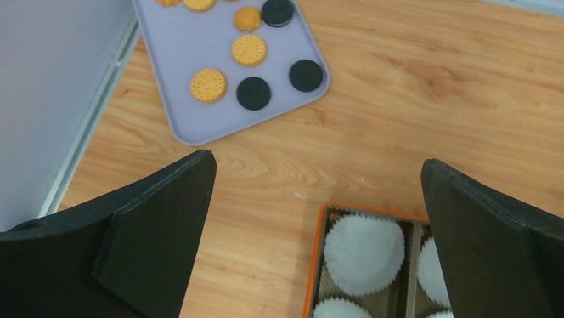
Query: If a slot were just wide enough for the tray at (x=191, y=36) to pass through, could the golden cookie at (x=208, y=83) pass through it too?
Result: yes
Query: Which would take less wrapping paper to cover completely, the tray at (x=191, y=36) or the golden cookie?
Result: the golden cookie
